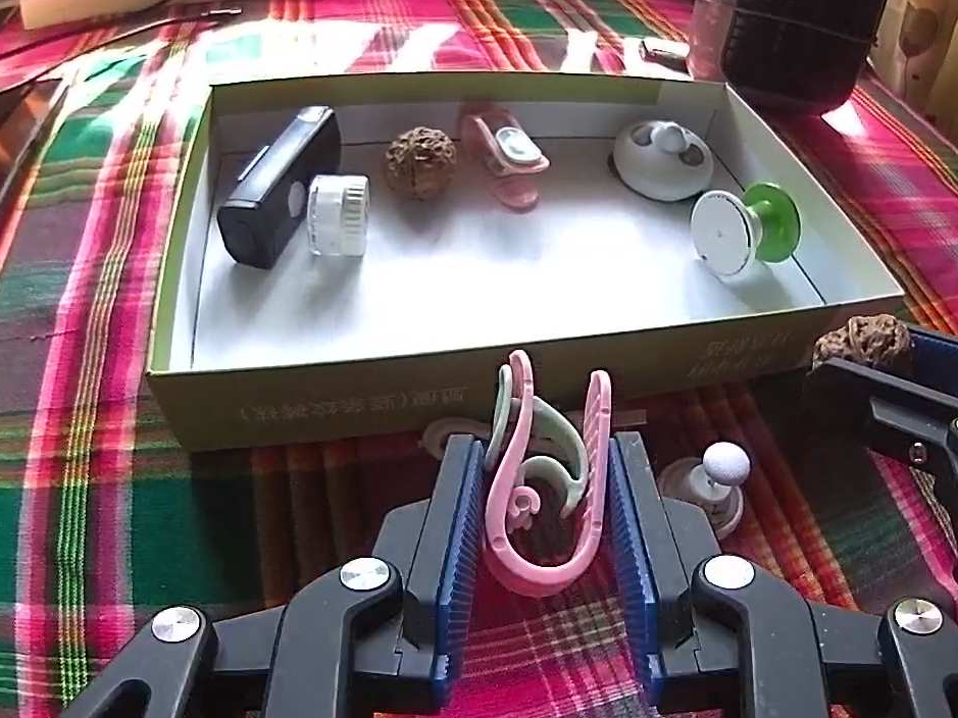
Operator: What's the camera's distance to the curved pink plastic clip at <511, 503>?
Robot: That's 11 cm.
Operator: Test: the white rounded gadget at <658, 158> width greater than 2 cm? (yes/no)
Robot: Yes
Operator: Tell me the distance from the viewpoint to the white rounded gadget at <658, 158>.
Robot: It's about 26 cm away.
